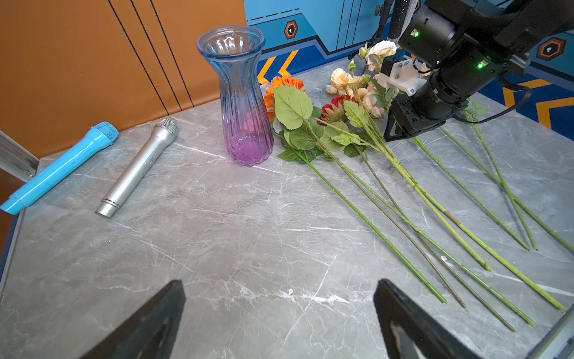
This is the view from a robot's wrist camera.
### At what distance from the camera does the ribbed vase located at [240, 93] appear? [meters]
Maybe 0.321 meters.

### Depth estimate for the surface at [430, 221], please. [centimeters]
Around 35.0 centimeters.

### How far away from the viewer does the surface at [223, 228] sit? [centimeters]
About 35.9 centimeters from the camera.

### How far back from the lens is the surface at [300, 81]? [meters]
Its depth is about 0.420 meters.

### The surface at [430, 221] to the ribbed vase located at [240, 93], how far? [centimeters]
My estimate is 38.2 centimeters.

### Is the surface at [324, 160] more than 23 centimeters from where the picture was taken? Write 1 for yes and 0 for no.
1

